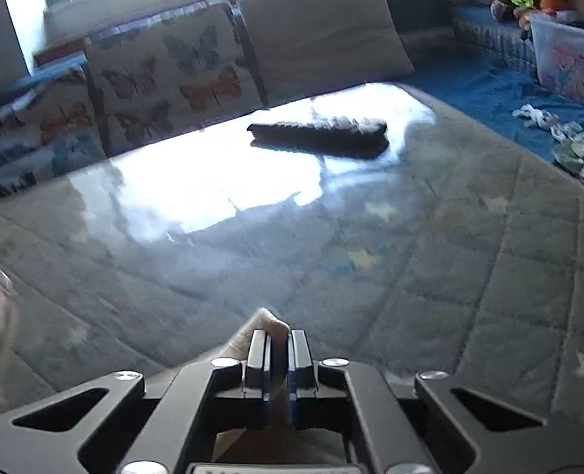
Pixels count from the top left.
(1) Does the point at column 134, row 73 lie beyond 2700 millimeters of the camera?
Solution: no
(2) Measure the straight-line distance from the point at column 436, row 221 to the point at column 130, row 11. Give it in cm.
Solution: Roughly 243.5 centimeters in a straight line.
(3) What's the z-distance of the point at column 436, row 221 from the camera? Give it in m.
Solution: 0.306 meters.
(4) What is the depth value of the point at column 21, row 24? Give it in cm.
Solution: I'd estimate 166.3 centimeters.
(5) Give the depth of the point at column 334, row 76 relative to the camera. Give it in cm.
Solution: It's 167.1 centimeters away.
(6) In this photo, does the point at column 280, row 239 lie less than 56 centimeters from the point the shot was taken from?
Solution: yes
